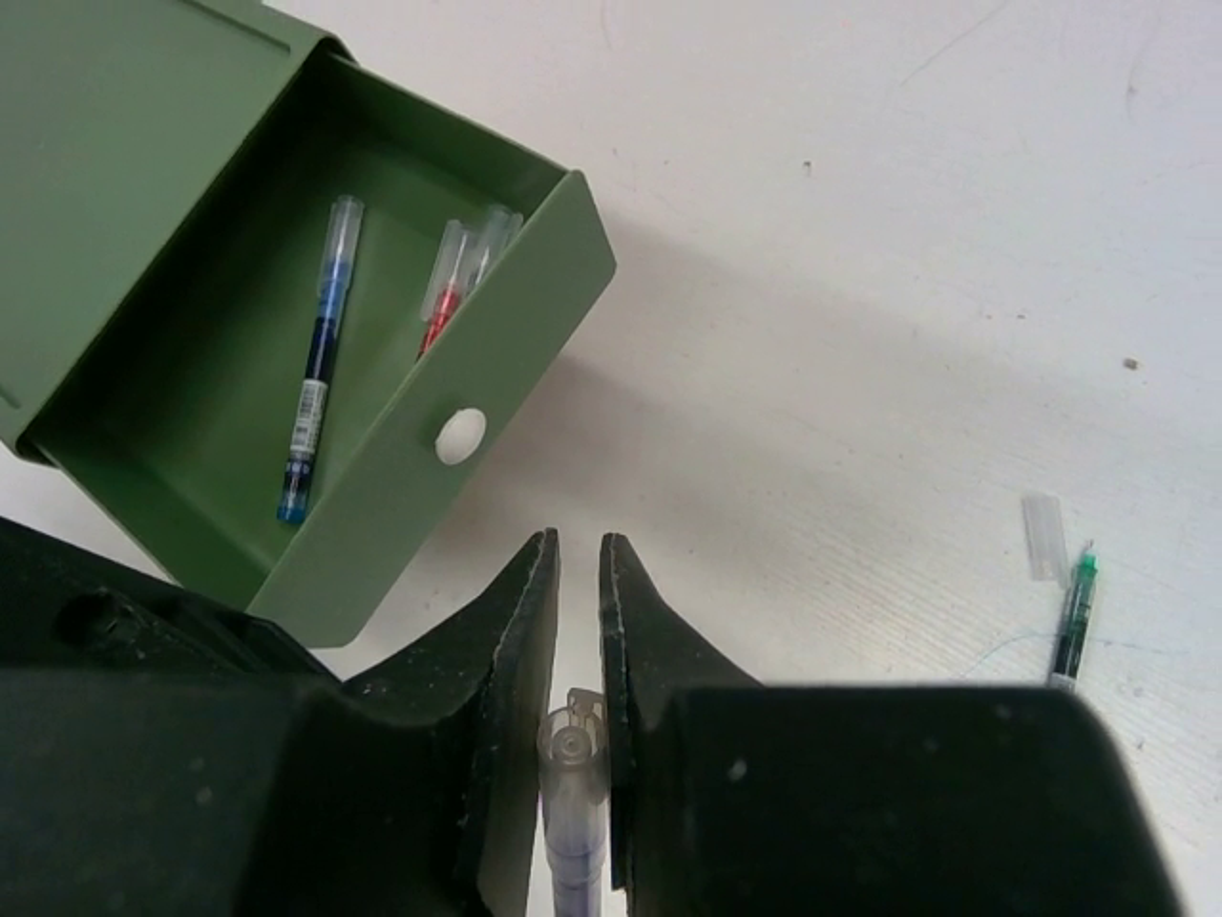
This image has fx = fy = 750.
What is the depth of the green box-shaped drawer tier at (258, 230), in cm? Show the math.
True size ≈ 18.7 cm
Edges: (105, 509), (351, 62)
Apparent size = √((351 − 105)² + (509 − 62)²) = 510 px
Distance from the camera = focal length × true size / apparent size = 750 × 18.7 / 510 = 27.5 cm
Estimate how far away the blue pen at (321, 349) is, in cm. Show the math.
True size ≈ 14.2 cm
Edges: (291, 523), (349, 197)
Apparent size = √((349 − 291)² + (523 − 197)²) = 331 px
Distance from the camera = focal length × true size / apparent size = 750 × 14.2 / 331 = 32.2 cm
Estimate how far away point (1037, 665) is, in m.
0.344
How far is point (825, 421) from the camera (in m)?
0.402
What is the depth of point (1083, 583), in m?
0.344
